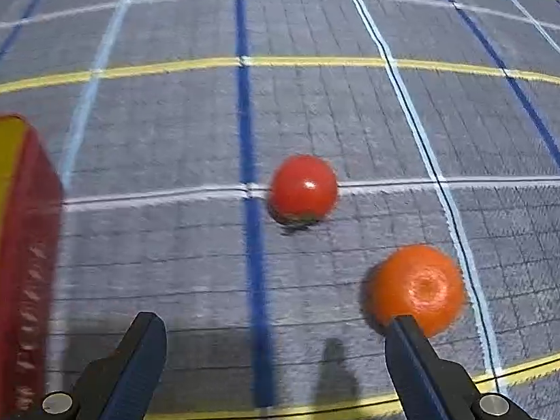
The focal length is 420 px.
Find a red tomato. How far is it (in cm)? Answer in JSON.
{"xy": [304, 184], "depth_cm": 18.1}
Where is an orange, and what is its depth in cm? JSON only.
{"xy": [417, 280], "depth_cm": 15.3}
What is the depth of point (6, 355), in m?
0.120
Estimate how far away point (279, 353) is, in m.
0.163
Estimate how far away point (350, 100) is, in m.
0.251
